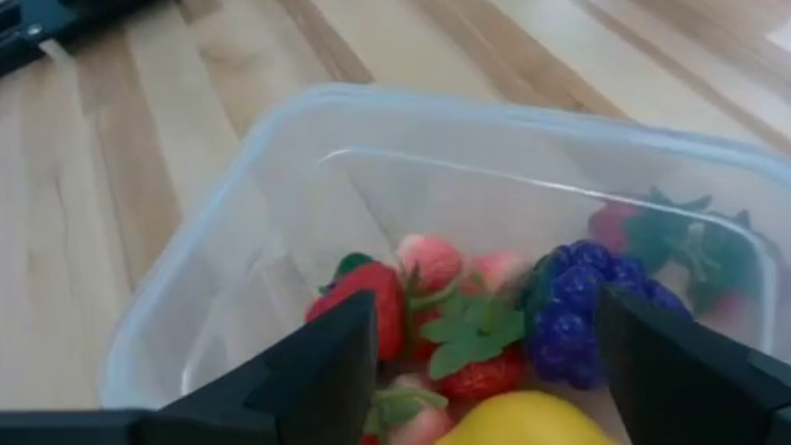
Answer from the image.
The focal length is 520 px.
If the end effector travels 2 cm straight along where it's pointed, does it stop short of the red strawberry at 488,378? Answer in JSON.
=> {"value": true}
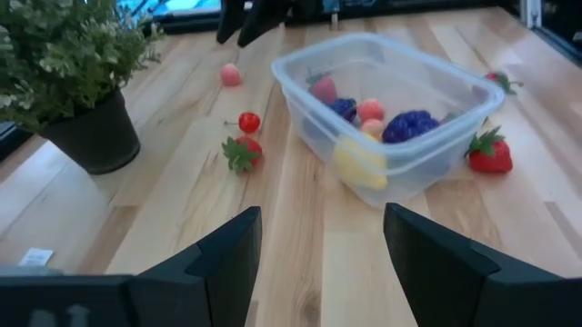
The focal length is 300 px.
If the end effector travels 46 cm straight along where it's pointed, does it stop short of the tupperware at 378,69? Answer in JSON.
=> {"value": false}
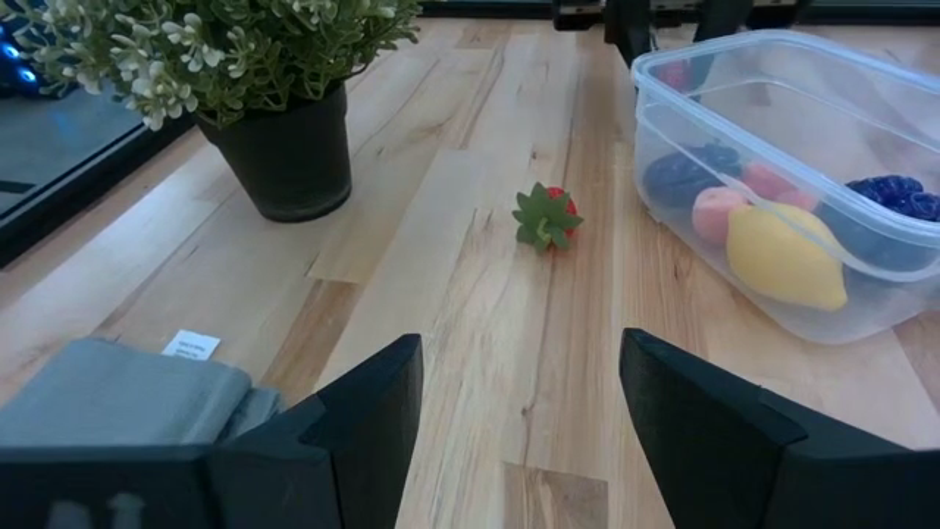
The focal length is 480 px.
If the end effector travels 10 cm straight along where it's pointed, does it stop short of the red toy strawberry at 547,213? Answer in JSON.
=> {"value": true}
